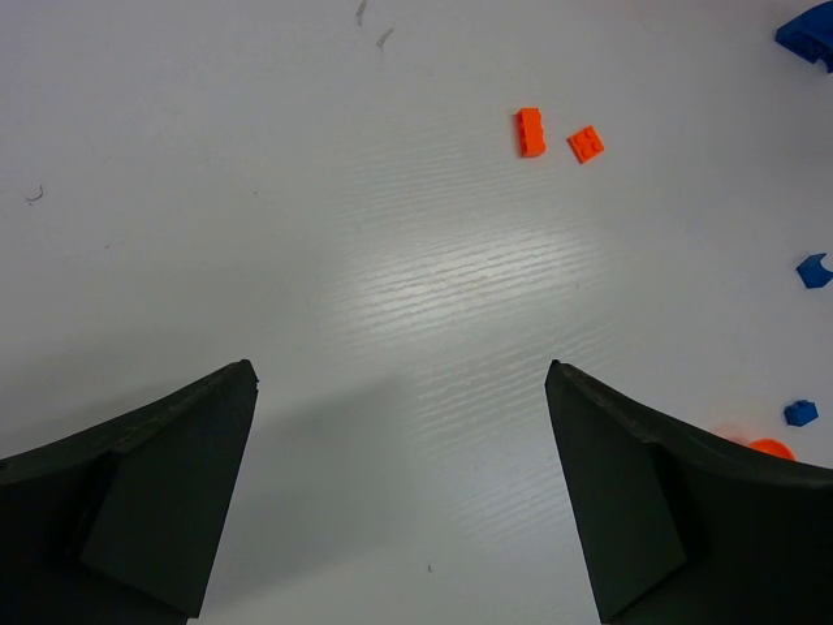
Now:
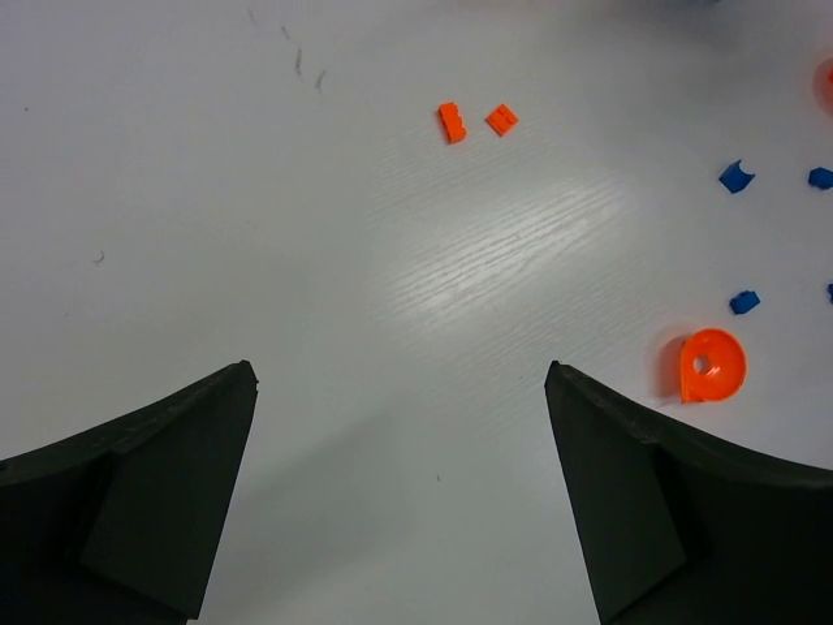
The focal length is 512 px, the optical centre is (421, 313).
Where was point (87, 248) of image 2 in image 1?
[23, 174]
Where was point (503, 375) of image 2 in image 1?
[529, 450]
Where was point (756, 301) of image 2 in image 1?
[815, 415]
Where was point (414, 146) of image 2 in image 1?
[481, 149]
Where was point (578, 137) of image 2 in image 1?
[663, 186]
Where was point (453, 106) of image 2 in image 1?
[537, 113]
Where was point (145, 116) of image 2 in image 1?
[147, 20]
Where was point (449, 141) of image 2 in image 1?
[523, 153]
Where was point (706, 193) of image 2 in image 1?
[777, 282]
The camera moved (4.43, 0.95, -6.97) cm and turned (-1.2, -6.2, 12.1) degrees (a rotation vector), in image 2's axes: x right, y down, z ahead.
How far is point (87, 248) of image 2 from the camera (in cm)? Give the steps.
Match in image 1: (23, 174)
Lens distortion: small
With the camera's turn undone = (23, 174) rotated by (1.2, 6.2, -12.1) degrees = (84, 248)
Shift in x = 84 - 87 = -3 px, too small to triangulate
Estimated depth ≈ 29.5 cm
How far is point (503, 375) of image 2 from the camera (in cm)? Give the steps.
Match in image 1: (529, 450)
Lens distortion: small
With the camera's turn undone = (529, 450) rotated by (1.2, 6.2, -12.1) degrees = (614, 411)
Shift in x = 614 - 503 = 111 px
Pixels from centre = 614 - 421 = 193 px
Depth = (focal length * move right - pixels from centre * move ahead) / shift = (512 * 4.43 - 193 * (-6.97)) / 111 = (2268.16 - (-1345.21)) / 111 = 3613.37 / 111 = 32.6 cm
